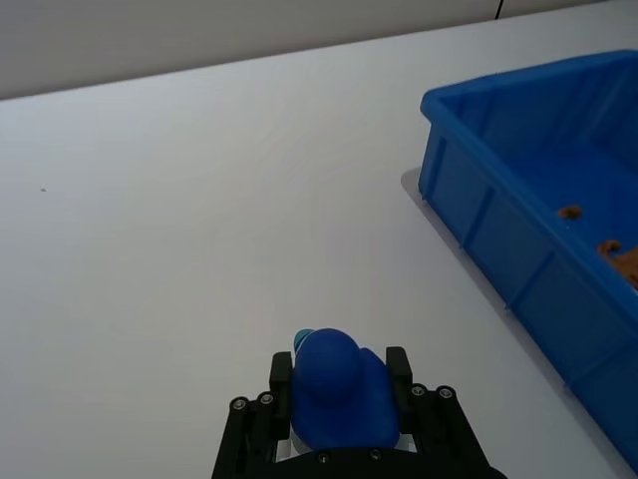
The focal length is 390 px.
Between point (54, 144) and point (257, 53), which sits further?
point (257, 53)

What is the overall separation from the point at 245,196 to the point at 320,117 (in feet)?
0.36

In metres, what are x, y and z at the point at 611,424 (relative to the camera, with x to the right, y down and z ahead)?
(0.130, 0.085, 0.174)

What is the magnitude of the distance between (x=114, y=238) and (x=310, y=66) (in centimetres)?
25.2

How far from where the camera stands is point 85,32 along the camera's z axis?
336mm

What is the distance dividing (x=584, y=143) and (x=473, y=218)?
6.30 inches

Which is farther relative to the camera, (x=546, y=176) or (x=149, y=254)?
(x=546, y=176)

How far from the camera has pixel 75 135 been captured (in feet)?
0.95

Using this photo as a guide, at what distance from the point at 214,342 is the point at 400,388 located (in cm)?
9.4

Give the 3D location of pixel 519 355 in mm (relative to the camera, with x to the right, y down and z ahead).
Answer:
(103, 63, 202)

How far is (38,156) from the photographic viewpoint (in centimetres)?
27.2

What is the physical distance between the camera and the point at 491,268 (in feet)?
0.73

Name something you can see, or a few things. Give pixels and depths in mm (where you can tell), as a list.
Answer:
- small rounded blue toy (339, 391): 146 mm
- box (498, 219): 201 mm
- doll (620, 257)

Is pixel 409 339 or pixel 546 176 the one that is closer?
pixel 409 339

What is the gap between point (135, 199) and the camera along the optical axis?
254 mm

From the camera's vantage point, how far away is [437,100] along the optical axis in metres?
0.22

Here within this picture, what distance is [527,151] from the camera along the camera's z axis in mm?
289

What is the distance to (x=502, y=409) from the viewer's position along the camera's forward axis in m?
0.18
